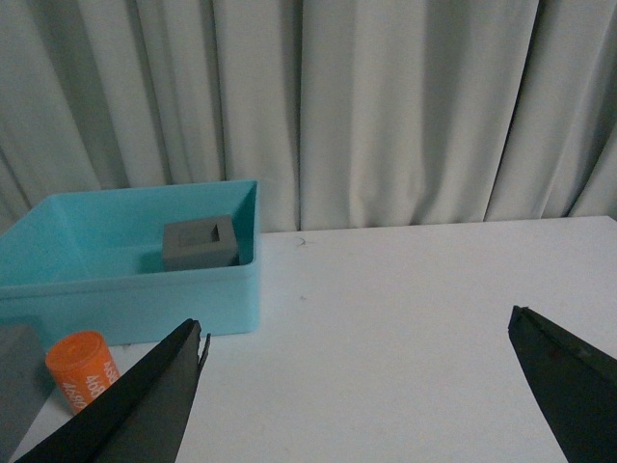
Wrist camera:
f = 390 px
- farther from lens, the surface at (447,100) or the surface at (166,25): the surface at (447,100)
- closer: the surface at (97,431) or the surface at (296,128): the surface at (97,431)
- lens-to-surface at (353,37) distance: 47.9 cm
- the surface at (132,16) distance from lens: 47.6 cm
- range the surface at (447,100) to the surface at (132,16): 43.1 cm
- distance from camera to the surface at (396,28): 49.1 cm
